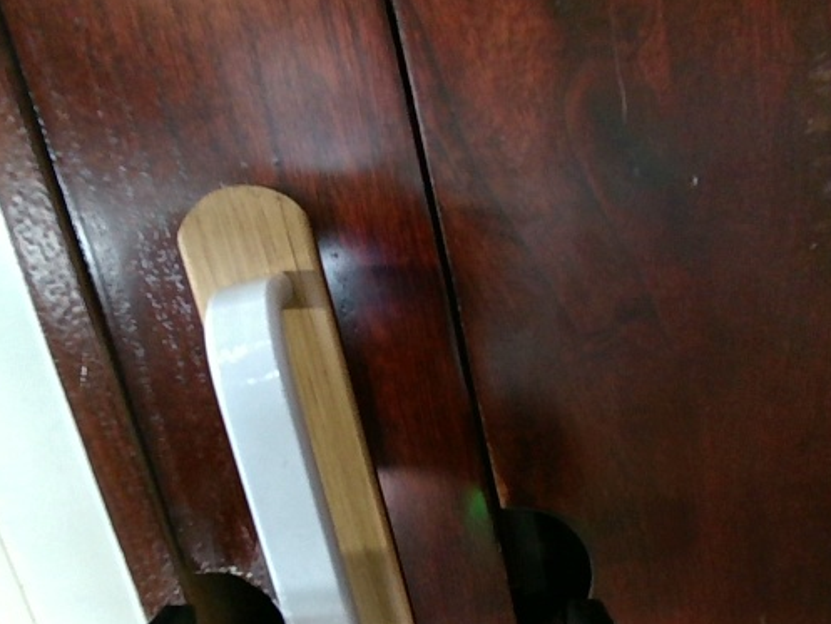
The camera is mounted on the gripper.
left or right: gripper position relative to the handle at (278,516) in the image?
right
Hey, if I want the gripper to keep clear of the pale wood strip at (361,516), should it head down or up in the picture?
down
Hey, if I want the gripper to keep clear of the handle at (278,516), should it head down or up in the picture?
down
